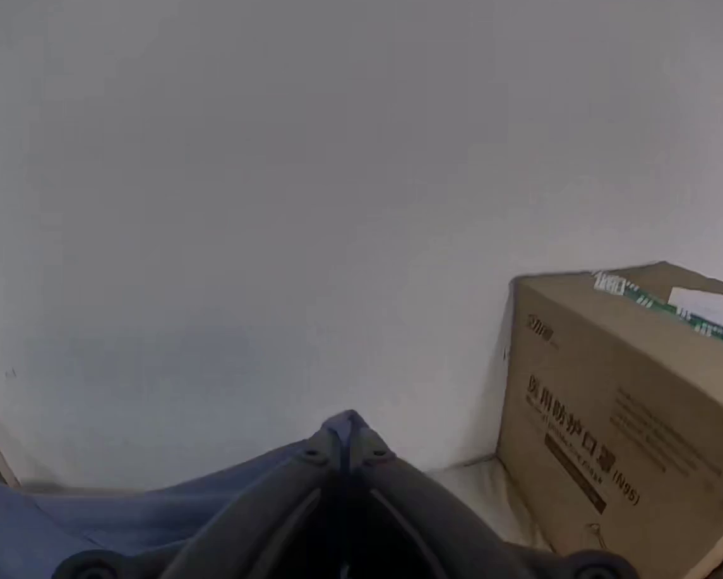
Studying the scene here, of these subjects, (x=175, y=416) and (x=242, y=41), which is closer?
(x=242, y=41)

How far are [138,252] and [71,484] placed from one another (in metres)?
0.81

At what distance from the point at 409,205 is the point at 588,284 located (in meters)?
0.42

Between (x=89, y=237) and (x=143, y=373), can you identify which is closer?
(x=89, y=237)

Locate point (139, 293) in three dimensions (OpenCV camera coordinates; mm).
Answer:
(-433, 9, 612)

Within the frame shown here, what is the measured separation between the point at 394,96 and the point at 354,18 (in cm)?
16.6

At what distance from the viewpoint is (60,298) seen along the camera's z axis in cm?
58.6

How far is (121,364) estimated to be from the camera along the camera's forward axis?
0.65 meters

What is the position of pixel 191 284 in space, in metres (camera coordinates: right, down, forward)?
(-0.319, -0.010, 0.623)

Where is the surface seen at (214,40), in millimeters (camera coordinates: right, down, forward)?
(-257, -441, 500)

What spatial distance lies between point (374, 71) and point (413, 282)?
1.304 ft

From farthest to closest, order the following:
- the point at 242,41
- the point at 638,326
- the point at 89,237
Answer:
the point at 89,237, the point at 242,41, the point at 638,326

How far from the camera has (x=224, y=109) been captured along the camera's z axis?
0.54 m

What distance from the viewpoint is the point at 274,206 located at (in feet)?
1.99

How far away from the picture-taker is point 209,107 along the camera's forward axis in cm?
53.7

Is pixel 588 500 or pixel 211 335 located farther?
pixel 211 335

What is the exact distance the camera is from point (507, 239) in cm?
68.4

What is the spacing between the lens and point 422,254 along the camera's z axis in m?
0.67

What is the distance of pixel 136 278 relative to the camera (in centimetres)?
60.3

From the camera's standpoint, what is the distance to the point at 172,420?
0.70m

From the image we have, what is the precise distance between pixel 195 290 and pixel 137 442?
0.45m

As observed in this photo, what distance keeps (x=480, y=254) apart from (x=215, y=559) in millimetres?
697

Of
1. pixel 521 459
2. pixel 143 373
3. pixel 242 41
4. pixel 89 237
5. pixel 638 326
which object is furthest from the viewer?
pixel 521 459
